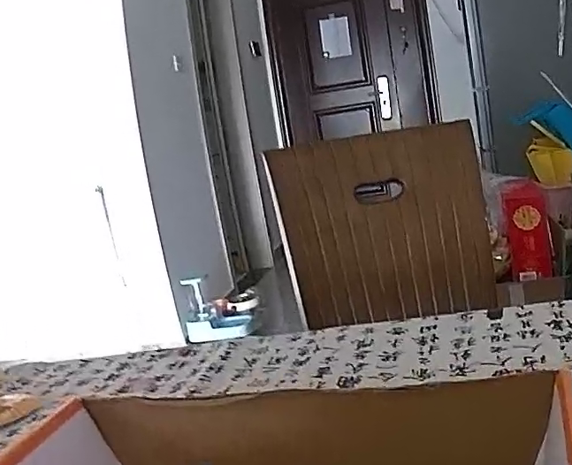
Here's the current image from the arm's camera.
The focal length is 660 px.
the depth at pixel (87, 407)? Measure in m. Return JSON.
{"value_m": 0.45}
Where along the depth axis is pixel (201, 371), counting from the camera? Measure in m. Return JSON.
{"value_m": 0.65}
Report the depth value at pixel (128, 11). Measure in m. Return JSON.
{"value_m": 2.83}
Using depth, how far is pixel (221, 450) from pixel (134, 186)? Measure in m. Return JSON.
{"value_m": 2.58}
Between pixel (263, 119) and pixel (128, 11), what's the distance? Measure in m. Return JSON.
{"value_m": 1.94}
